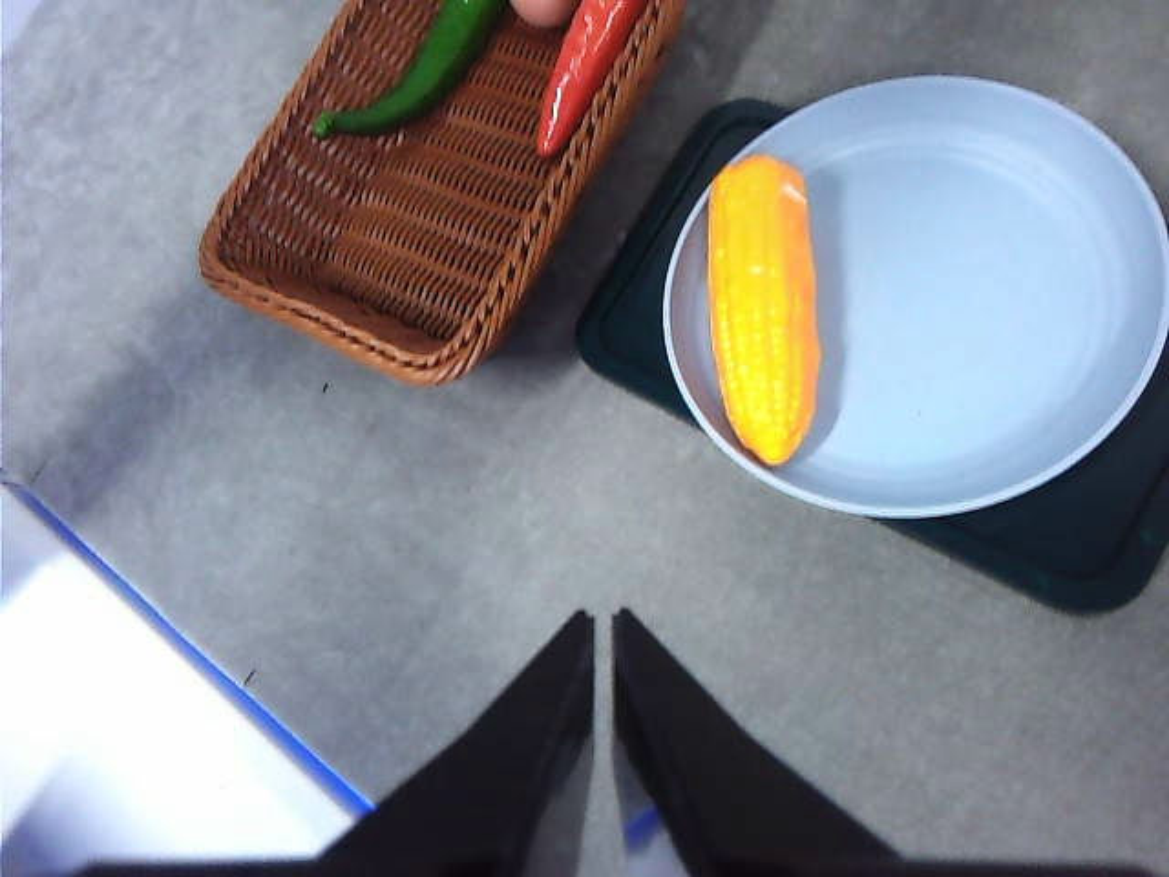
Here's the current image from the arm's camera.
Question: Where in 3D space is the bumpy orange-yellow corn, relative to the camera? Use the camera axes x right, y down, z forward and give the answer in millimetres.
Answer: (68, -71, 346)

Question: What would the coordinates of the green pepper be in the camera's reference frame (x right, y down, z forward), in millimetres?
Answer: (-73, -227, 464)

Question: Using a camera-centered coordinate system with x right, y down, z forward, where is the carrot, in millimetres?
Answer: (-12, -181, 408)

